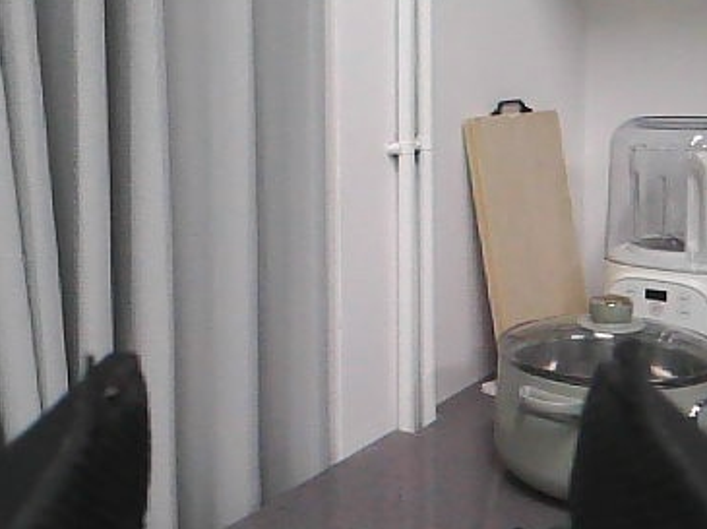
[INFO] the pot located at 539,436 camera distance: 39.5 inches
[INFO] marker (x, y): Not in the image
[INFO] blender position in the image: 686,219
